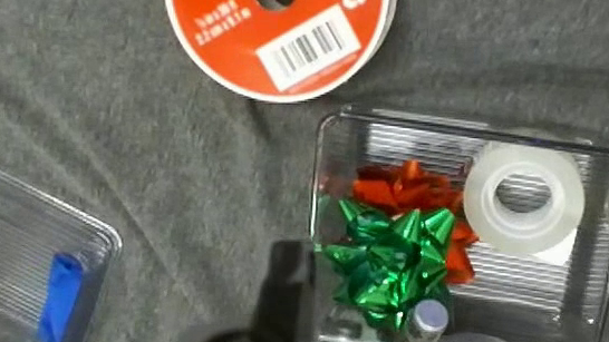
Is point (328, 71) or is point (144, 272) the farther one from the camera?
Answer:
Point (144, 272).
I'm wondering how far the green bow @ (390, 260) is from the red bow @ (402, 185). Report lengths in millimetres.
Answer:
Approx. 38 mm.
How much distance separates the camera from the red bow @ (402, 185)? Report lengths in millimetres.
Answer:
Approx. 373 mm.
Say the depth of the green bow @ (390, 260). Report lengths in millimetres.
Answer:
Approx. 355 mm.
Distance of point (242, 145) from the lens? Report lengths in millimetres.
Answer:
Approx. 412 mm.
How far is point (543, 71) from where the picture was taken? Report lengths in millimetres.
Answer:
Approx. 357 mm.
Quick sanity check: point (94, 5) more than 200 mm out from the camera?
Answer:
Yes.
